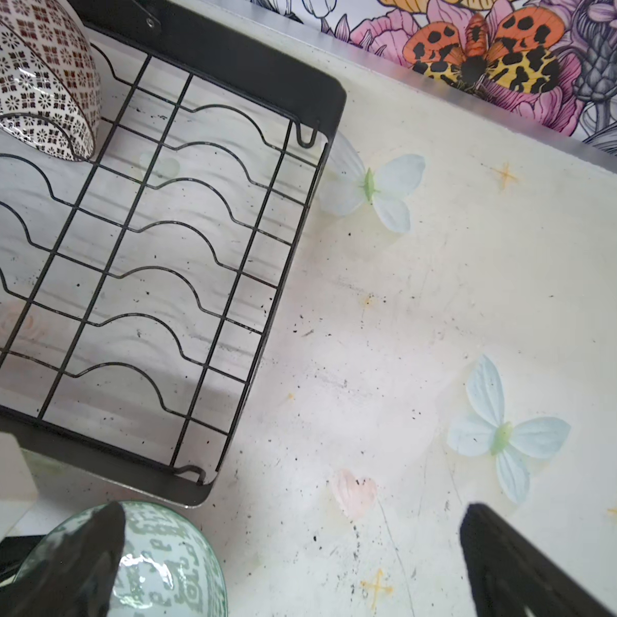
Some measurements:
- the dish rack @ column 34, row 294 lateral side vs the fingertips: Left.
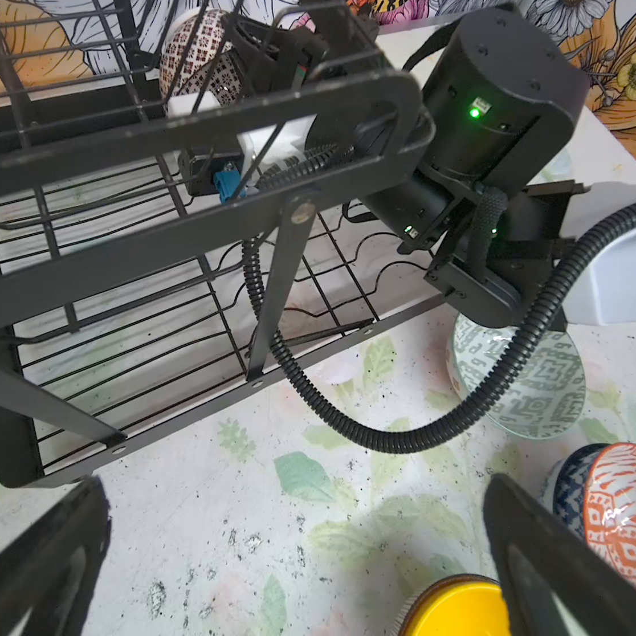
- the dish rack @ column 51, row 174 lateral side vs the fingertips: Left.
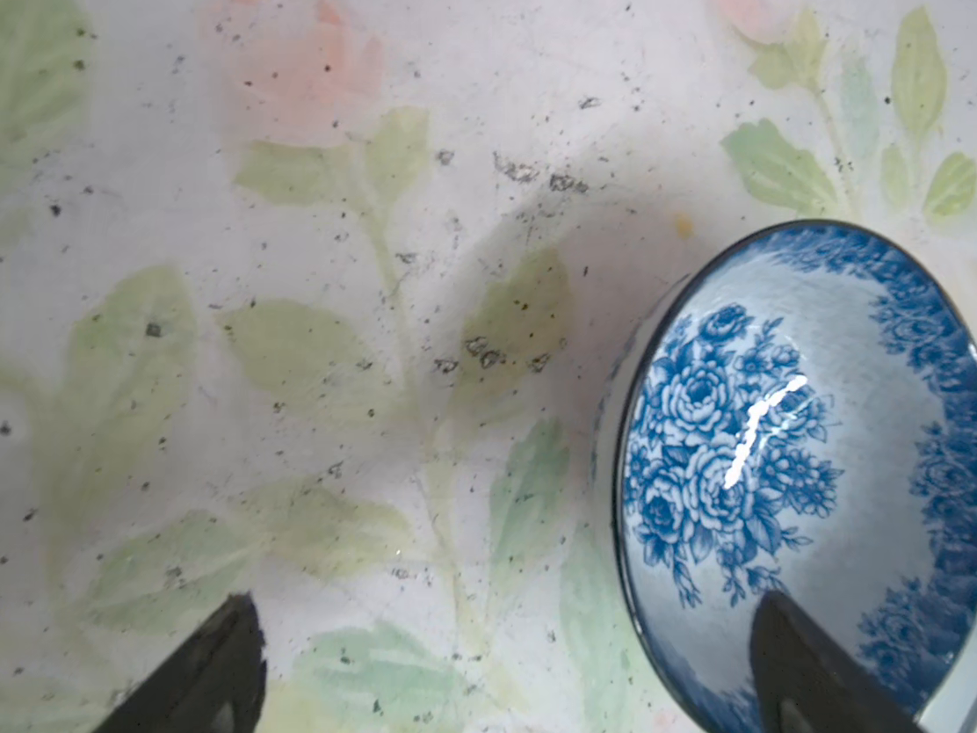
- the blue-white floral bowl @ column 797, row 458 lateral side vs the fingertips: Right.
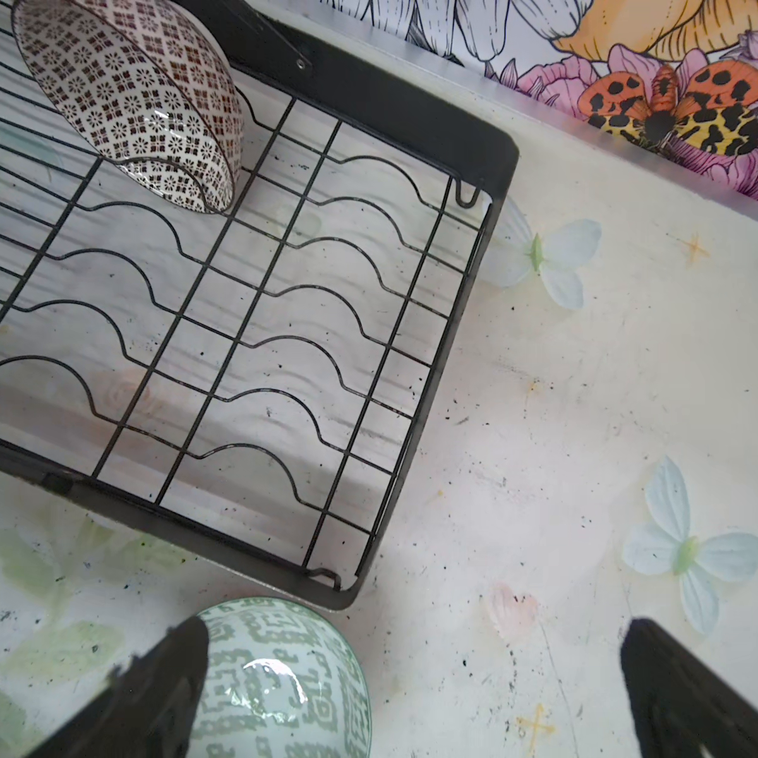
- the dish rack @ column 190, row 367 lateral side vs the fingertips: Left.
